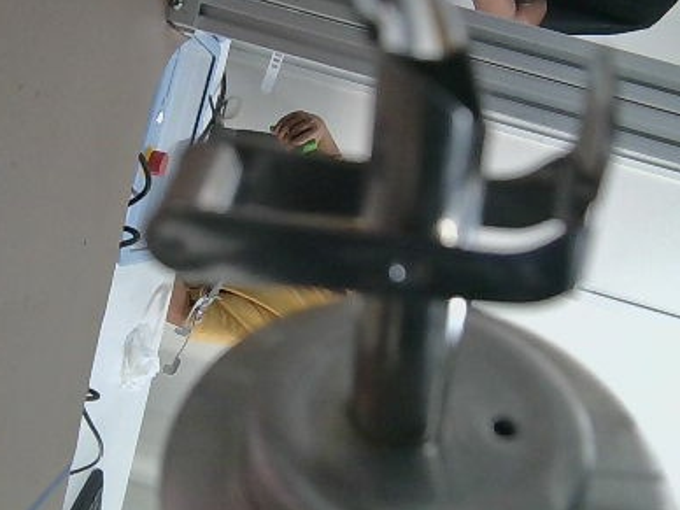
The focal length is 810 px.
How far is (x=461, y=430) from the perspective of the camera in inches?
5.72

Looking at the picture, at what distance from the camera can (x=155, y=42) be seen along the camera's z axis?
56.4cm

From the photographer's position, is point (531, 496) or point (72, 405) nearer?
point (531, 496)

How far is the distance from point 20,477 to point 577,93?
46.2 centimetres

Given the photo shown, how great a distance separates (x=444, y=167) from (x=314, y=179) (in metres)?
0.032

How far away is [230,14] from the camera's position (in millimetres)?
554

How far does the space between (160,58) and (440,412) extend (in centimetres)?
48.9

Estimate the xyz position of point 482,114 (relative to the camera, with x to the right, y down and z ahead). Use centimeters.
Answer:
(2.1, -2.1, 12.1)

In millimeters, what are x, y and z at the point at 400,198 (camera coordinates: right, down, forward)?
(9, -9, 123)

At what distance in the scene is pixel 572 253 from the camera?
0.128m

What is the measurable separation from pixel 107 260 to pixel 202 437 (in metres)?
0.482

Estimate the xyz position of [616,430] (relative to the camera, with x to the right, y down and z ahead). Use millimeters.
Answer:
(51, 33, 156)

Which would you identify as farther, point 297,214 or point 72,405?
point 72,405

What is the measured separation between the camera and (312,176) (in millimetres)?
145

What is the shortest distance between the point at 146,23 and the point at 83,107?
0.093 metres

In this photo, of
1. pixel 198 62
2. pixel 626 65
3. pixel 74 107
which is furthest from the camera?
pixel 198 62

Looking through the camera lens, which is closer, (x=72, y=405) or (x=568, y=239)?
(x=568, y=239)

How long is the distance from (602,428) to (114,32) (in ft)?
1.373

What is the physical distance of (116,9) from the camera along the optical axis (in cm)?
48.1

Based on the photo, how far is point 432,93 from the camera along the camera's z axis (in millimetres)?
118

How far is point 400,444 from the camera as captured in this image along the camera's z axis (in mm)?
141

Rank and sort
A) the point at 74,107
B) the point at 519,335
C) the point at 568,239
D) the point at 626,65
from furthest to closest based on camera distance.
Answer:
1. the point at 626,65
2. the point at 74,107
3. the point at 519,335
4. the point at 568,239

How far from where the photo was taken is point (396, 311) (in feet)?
0.425
